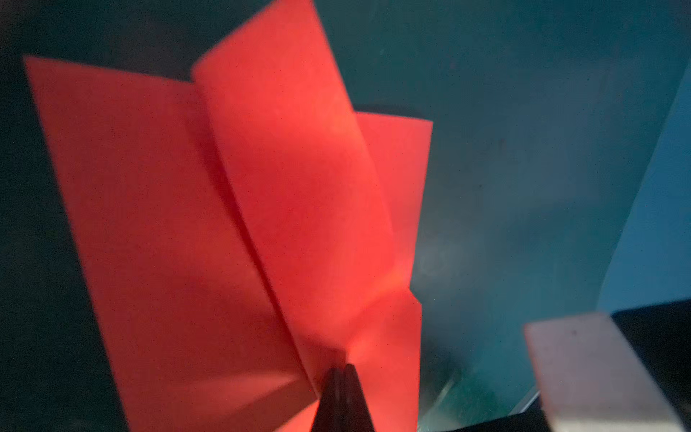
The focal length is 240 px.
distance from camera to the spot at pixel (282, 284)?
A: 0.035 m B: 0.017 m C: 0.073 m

C: 0.073 m

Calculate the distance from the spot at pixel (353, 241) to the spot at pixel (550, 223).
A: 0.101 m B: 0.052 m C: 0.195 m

C: 0.195 m

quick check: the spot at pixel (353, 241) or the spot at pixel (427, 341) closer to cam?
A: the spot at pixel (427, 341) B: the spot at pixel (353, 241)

B: the spot at pixel (353, 241)

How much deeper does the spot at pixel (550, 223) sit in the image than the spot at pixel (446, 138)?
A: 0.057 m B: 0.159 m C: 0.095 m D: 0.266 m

C: 0.095 m

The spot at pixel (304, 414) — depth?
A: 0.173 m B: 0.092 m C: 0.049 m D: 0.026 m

B: 0.092 m

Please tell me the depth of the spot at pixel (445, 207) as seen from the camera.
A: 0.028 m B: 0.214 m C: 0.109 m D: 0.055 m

C: 0.109 m

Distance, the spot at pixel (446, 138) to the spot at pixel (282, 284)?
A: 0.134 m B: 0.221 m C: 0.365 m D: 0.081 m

D: 0.081 m

